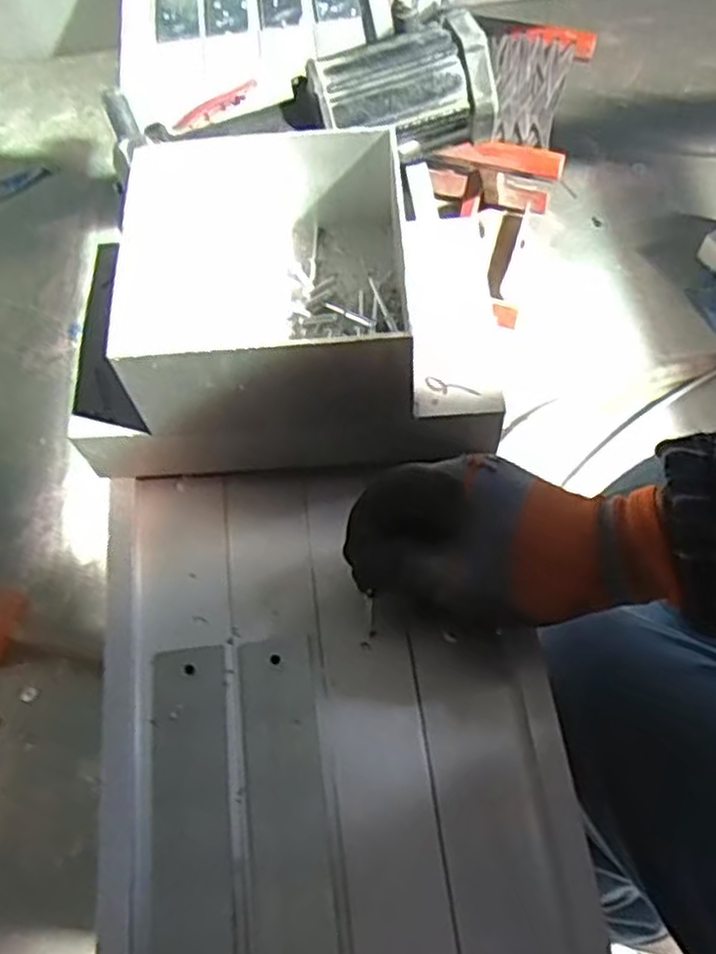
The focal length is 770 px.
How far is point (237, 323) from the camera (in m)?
0.401
